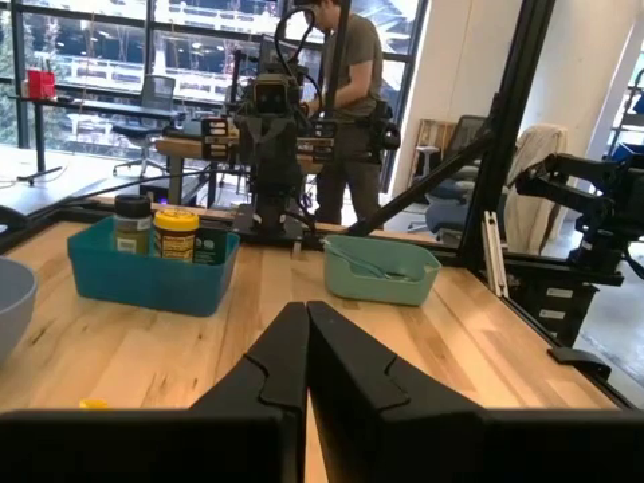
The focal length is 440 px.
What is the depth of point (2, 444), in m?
0.04
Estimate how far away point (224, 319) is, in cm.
49.9
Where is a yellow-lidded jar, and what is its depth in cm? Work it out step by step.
Pixel: (177, 222)
Edge pixels: (170, 257), (178, 210)
Span in pixels = √((178 − 170)² + (257 − 210)²) = 48 px
Real span ≈ 5.3 cm
Distance from the camera = focal length × real span ÷ span in pixels = 440 × 5.3 ÷ 48 = 48.6 cm
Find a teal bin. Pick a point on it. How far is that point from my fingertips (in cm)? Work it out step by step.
Where the fingertips would meet: pixel (311, 321), depth ≈ 11.0 cm
Teal bin: pixel (407, 260), depth ≈ 66.0 cm
Ahead = object depth − fingertip depth = 66.0 − 11.0 = 55.0 cm
Right of the fingertips ≈ 19.6 cm
Down from the fingertips ≈ 0.4 cm
Distance = √(ahead² + right² + down²) = √(55.0² + 19.6² + 0.4²) = 58.4 cm
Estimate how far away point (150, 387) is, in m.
0.37
